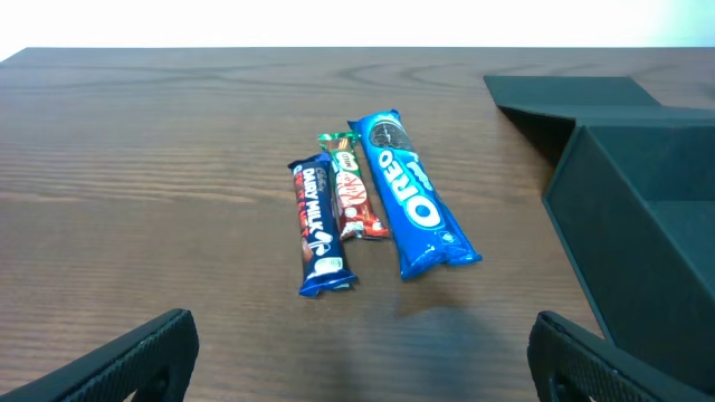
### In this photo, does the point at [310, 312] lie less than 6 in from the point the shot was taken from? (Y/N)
N.

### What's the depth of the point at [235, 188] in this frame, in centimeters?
Around 33.9 cm.

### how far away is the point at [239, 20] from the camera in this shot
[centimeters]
Around 57.5 cm.

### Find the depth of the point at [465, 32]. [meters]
Around 0.578 m.

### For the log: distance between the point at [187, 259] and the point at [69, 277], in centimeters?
Around 8.5 cm.

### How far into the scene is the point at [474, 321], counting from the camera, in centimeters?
Around 24.4 cm.

